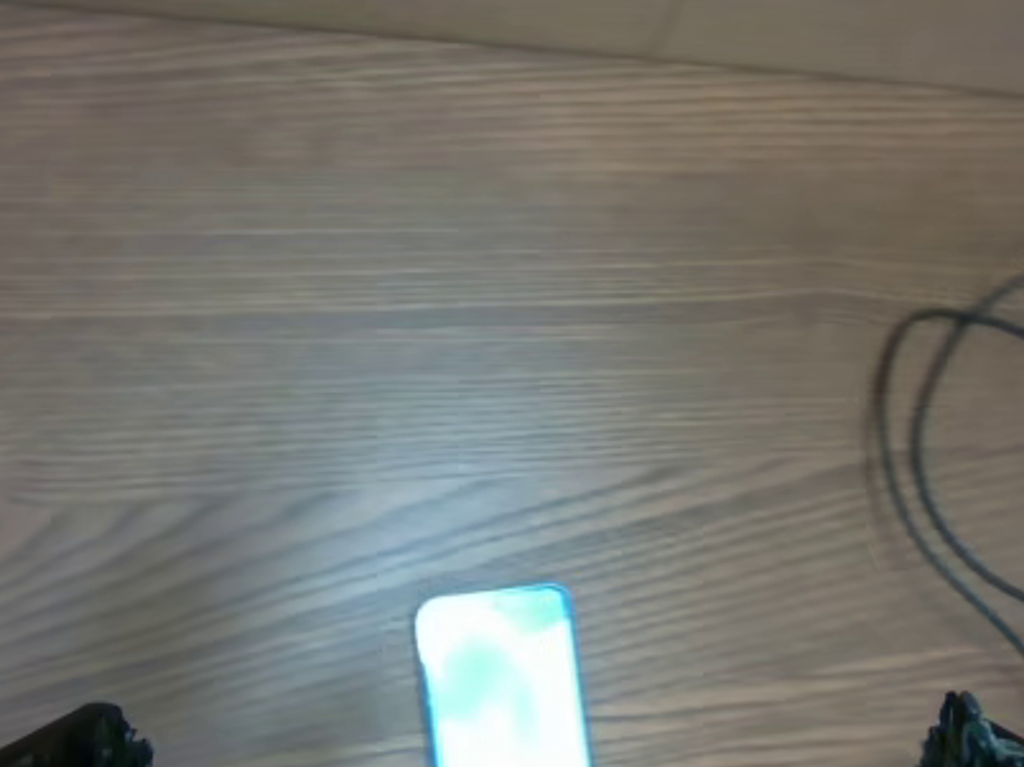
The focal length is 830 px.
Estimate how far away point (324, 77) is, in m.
0.45
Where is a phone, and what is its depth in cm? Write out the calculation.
Pixel: (510, 750)
Edges: (432, 766), (589, 748)
Apparent size = √((589 − 432)² + (766 − 748)²) = 158 px
True size ≈ 7.6 cm
Depth = focal length × true size ÷ apparent size = 830 × 7.6 ÷ 158 = 39.9 cm
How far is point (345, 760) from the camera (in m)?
0.38
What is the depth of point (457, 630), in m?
0.40
